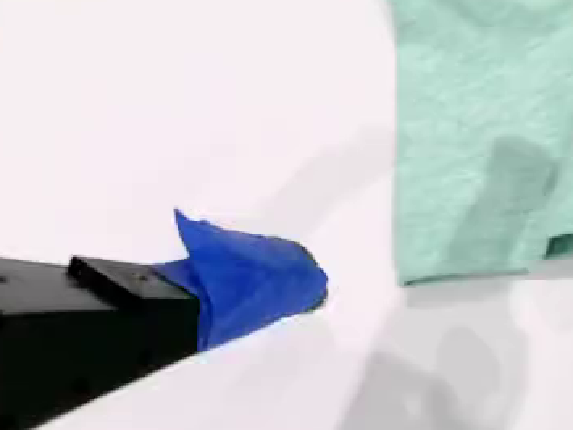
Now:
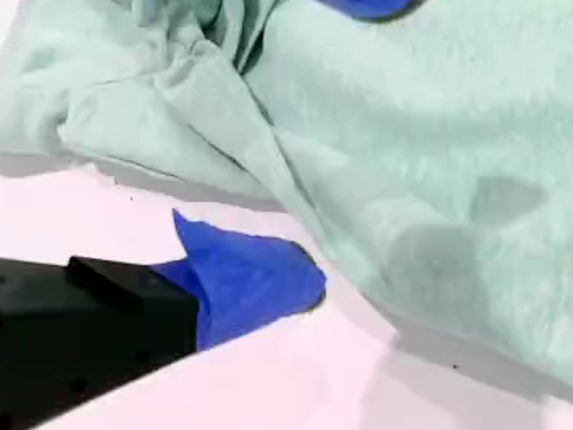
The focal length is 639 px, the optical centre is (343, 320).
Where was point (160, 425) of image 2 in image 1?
[519, 374]
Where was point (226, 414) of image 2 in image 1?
out of view
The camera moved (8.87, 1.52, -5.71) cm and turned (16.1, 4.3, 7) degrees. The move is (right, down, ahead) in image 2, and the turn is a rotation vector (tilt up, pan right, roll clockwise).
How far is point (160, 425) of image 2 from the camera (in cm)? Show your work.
Match in image 1: (519, 374)
Lens distortion: small
Without the rotation = (519, 374) rotated by (-16.1, -4.3, -7) degrees = (494, 540)
Shift in x = 494 - 160 = 334 px
Pixels from centre = 494 - 343 = 151 px
Depth = (focal length * move right - pixels from centre * move ahead) / shift = (639 * 8.87 - 151 * (-5.71)) / 334 = (5667.93 - (-862.21)) / 334 = 6530.14 / 334 = 19.6 cm
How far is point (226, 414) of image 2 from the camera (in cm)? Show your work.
Match in image 1: out of view, so can't triangulate
Depth: about 18.2 cm
